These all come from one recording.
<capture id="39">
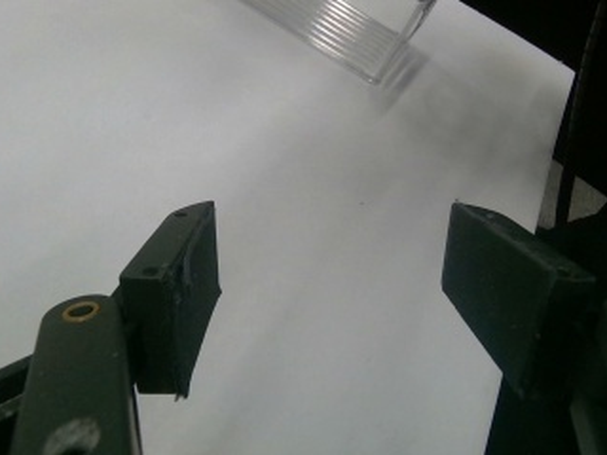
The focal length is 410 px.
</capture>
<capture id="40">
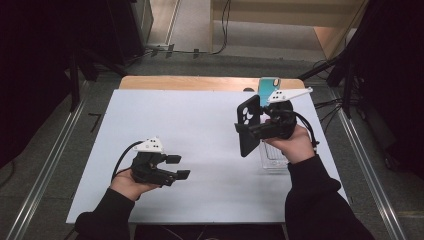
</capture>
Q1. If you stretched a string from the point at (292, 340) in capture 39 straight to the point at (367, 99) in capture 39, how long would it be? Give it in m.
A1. about 0.204 m

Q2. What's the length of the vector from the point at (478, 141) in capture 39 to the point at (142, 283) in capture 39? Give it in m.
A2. about 0.329 m

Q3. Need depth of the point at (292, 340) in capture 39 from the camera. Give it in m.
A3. about 0.197 m

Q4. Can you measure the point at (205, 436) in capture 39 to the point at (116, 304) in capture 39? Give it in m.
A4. about 0.114 m

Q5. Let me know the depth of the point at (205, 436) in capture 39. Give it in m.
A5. about 0.163 m

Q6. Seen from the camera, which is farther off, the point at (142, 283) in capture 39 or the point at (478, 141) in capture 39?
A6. the point at (478, 141) in capture 39

